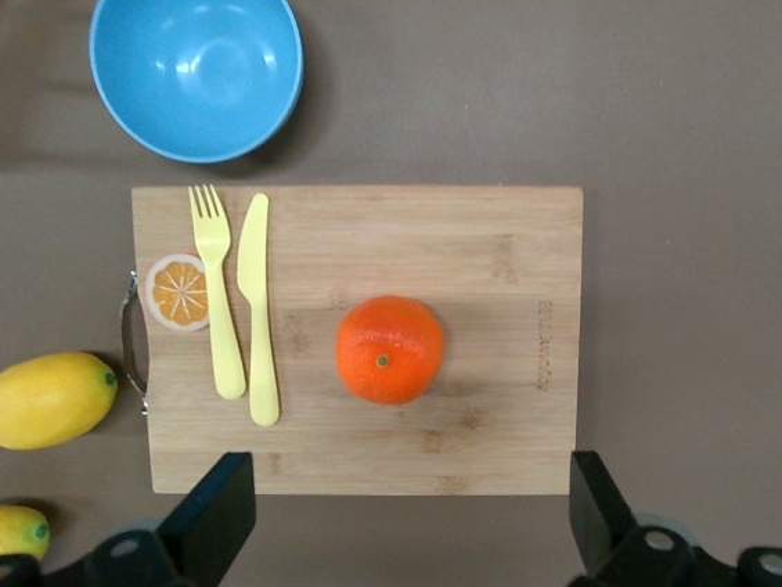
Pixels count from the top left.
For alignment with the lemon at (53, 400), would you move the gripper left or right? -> The lemon at (53, 400) is positioned to the gripper's left.
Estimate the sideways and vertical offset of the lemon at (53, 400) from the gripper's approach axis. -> The sideways and vertical offset from the gripper's axis to the lemon at (53, 400) is 260mm to the left and 51mm down.
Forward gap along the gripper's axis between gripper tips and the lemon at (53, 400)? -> Ignoring sideways offset, the lemon at (53, 400) is ahead of the fingertips along the approach axis by 195mm.
